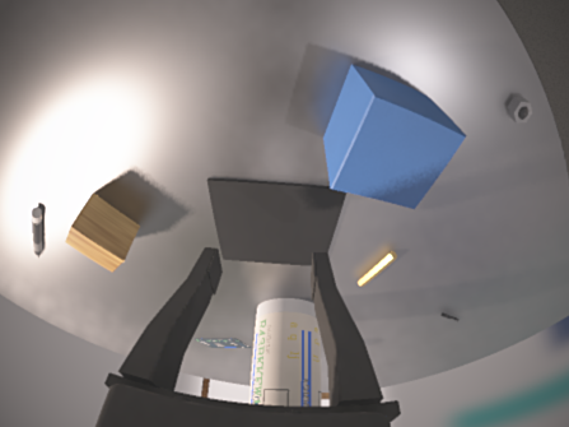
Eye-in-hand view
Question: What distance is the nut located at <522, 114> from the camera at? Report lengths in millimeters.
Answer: 92 millimeters

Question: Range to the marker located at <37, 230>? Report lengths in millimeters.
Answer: 176 millimeters

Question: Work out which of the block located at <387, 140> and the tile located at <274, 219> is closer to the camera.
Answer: the block

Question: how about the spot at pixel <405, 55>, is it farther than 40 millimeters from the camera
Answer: yes

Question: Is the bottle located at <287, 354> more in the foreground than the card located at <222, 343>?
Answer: yes

